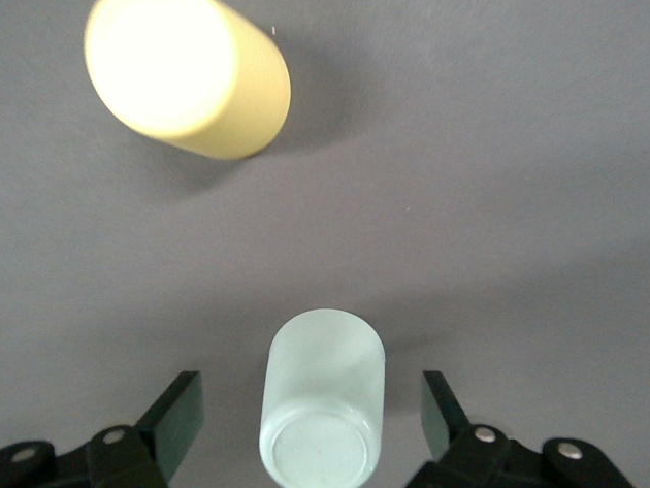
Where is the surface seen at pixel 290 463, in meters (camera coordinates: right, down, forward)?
(-0.015, 0.098, 0.176)

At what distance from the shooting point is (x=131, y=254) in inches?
9.81

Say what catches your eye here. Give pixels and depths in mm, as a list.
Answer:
- pale green cup [322, 412]: 172 mm

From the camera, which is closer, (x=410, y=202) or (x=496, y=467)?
(x=496, y=467)

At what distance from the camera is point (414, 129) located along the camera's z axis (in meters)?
0.229

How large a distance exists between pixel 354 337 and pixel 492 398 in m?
0.115

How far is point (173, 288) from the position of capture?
9.99 inches

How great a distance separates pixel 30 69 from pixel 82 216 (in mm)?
85

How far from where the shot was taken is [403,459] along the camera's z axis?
0.281m

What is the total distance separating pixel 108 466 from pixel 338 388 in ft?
0.349

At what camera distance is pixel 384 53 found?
220 mm

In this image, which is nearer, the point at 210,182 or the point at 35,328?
the point at 210,182

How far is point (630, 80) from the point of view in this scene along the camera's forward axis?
8.71 inches

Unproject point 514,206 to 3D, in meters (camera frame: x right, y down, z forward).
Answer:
(0.114, -0.022, 0.239)

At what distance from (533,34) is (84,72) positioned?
0.252 metres

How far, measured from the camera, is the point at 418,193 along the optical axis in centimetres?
23.8

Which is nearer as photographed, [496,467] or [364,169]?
[496,467]

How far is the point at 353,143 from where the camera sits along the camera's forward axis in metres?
0.232
